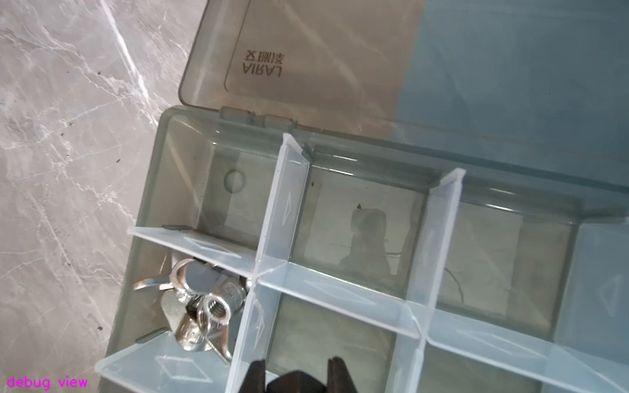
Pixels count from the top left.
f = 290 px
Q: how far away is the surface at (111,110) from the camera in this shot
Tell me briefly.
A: Approximately 22.0 centimetres.
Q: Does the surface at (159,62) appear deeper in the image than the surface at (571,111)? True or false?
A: True
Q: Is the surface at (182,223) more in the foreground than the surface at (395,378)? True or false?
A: False
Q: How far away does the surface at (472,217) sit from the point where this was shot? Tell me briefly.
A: It's 16.7 centimetres away.
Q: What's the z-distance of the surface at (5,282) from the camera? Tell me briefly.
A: Depth: 22.5 centimetres.
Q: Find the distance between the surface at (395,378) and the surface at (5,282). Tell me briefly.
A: About 30.6 centimetres apart.
